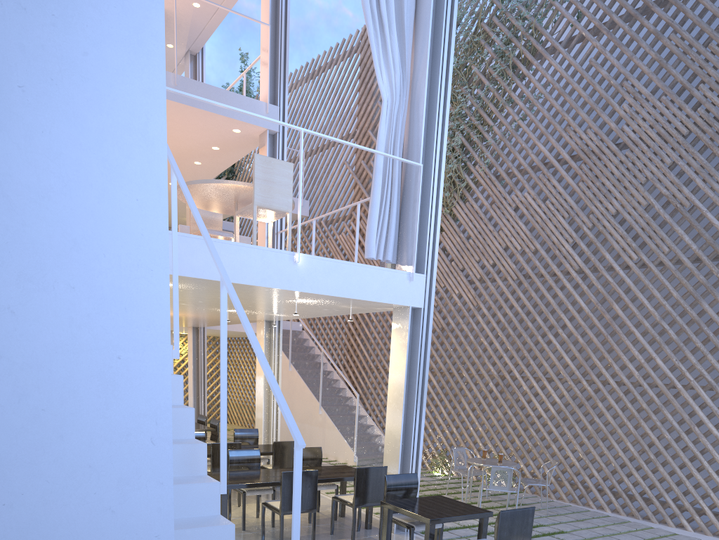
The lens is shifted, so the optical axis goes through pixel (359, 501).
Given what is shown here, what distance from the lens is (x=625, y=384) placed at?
4069 millimetres

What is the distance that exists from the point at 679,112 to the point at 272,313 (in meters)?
2.80

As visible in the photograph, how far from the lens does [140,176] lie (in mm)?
551

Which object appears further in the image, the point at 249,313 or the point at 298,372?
the point at 298,372

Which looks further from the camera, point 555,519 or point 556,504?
point 556,504

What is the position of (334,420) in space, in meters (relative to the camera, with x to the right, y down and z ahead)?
(-0.25, -0.83, 5.81)

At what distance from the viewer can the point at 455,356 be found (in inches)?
201

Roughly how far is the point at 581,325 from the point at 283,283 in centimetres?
251

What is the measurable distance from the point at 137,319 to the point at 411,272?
8.60ft

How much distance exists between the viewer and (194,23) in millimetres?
5016

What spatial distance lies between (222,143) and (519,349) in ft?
9.33

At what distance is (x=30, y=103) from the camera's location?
49 cm

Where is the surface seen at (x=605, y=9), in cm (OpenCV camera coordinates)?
(162, -325, 381)

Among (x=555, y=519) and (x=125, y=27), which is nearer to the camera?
(x=125, y=27)

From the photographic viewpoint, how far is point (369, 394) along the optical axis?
6.05m

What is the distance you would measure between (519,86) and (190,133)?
251 cm

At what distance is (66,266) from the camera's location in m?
0.53

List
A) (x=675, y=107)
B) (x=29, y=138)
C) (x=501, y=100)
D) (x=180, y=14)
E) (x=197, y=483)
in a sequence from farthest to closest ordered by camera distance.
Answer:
1. (x=180, y=14)
2. (x=501, y=100)
3. (x=675, y=107)
4. (x=197, y=483)
5. (x=29, y=138)

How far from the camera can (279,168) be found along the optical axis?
8.62ft

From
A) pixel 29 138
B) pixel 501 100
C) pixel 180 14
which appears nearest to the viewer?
pixel 29 138

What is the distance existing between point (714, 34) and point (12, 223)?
4.45 meters

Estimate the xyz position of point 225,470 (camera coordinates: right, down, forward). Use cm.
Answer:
(-37, -9, 160)

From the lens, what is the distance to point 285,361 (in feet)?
20.4
